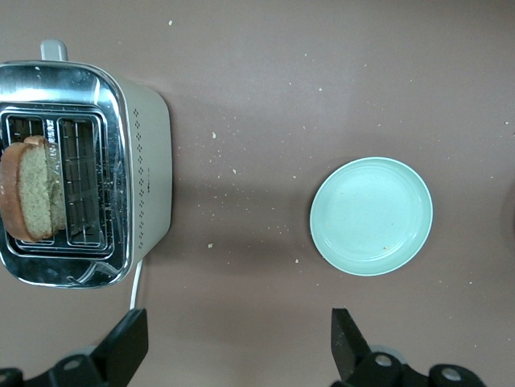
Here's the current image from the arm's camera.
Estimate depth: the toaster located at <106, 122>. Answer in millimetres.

It's 318 millimetres away.

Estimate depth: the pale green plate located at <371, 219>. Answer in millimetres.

It's 520 millimetres away.

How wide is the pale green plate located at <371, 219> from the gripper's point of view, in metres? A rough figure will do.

The pale green plate located at <371, 219>: about 0.20 metres.

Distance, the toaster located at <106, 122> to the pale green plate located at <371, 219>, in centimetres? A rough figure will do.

The distance is about 41 centimetres.

